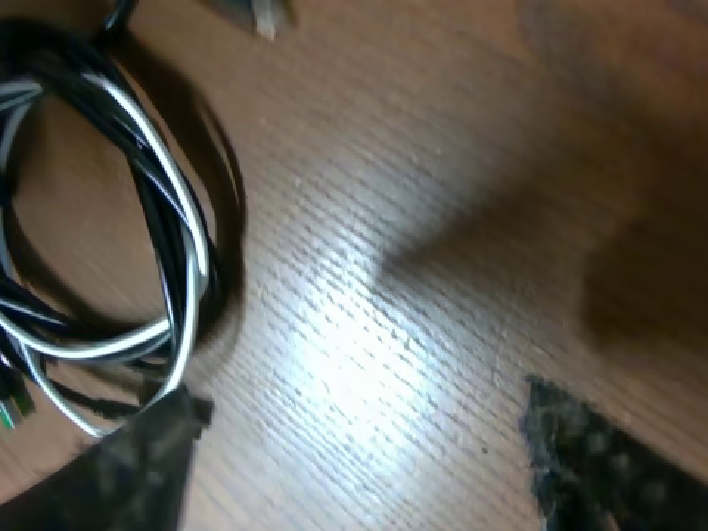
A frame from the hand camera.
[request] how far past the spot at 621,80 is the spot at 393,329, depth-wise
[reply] 3.3 cm
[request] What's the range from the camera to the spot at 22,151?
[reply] 17.0 cm
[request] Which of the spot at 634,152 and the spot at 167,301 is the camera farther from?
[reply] The spot at 167,301
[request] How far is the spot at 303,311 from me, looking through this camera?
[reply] 13.9 cm
